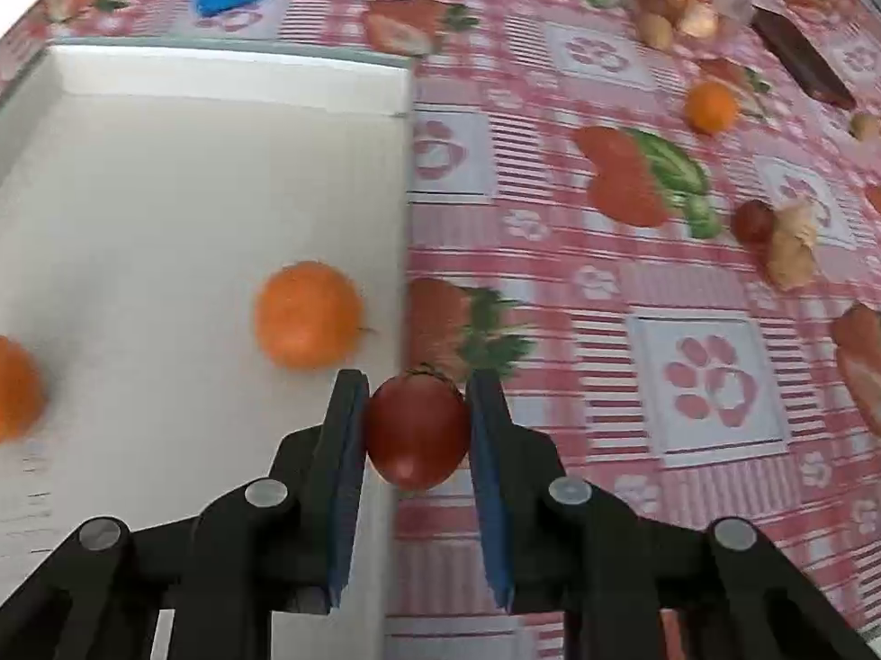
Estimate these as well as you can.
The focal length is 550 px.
Is the larger orange at (310, 307) more than 2 cm in width?
Yes
Relative to the white tray at (110, 225), is the small red tomato at (415, 423) on the left or the right in the image?
right
Which horizontal direction does the white tray at (110, 225) take toward the larger orange at (310, 307) in this image, right or left?
right
To reach the white tray at (110, 225) in this image, which way should the small red tomato at (415, 423) go vertically?
up
